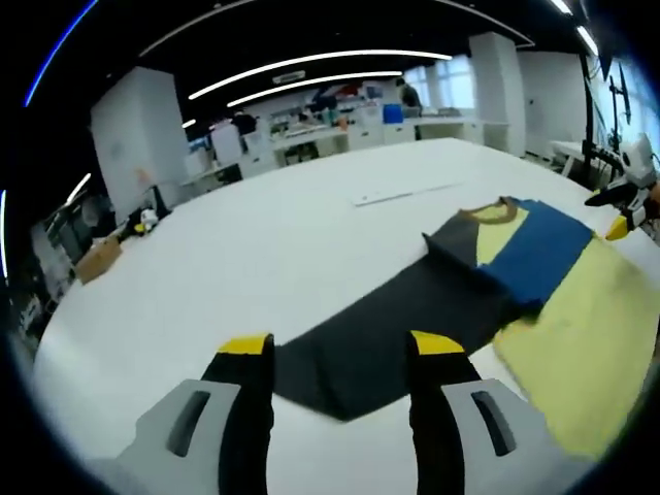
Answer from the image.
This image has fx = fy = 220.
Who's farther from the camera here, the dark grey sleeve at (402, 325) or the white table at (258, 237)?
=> the white table
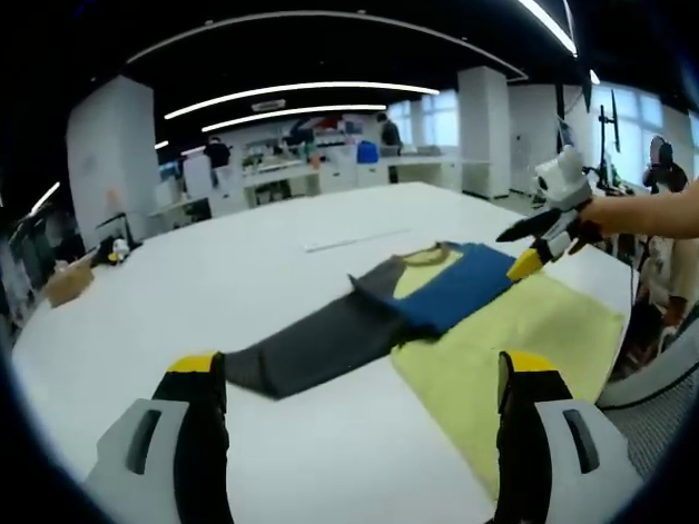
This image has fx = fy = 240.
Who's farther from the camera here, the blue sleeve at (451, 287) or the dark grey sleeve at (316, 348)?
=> the blue sleeve
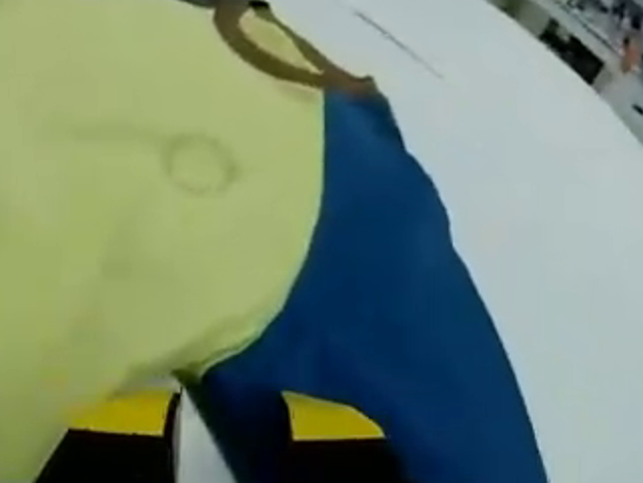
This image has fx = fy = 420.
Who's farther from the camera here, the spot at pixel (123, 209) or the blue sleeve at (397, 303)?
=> the blue sleeve at (397, 303)
